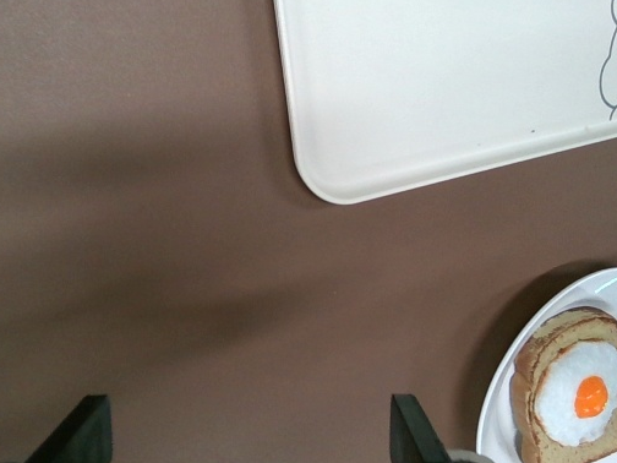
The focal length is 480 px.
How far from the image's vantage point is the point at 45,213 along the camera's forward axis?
0.744 feet

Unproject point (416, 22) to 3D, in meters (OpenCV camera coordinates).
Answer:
(0.064, -0.123, 0.281)

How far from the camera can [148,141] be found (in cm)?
23.8

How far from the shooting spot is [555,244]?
0.387 meters

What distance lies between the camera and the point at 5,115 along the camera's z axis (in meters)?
0.209

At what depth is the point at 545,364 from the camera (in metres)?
0.385

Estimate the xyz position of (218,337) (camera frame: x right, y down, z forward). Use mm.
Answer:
(-55, 64, 285)

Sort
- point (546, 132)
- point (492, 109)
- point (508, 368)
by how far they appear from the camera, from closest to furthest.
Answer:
1. point (492, 109)
2. point (546, 132)
3. point (508, 368)

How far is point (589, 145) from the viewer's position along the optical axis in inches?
14.67

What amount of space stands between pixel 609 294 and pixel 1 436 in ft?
1.434

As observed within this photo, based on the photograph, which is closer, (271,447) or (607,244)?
(271,447)

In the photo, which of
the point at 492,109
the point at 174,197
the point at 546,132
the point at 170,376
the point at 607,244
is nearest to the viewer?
the point at 174,197

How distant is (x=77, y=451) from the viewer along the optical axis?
12.4 centimetres

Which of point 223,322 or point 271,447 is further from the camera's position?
point 271,447

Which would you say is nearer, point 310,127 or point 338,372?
point 310,127

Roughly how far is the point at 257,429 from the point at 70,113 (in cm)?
22.6

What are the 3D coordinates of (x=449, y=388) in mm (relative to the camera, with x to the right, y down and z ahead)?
(111, 125, 383)

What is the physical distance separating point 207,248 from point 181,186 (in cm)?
3.8

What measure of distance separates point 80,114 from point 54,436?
15.6cm

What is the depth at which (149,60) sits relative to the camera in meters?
0.228

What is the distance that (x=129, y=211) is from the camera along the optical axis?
0.243 meters

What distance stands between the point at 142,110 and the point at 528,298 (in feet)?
1.068

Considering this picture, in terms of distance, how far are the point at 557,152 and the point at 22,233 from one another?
35.8 cm
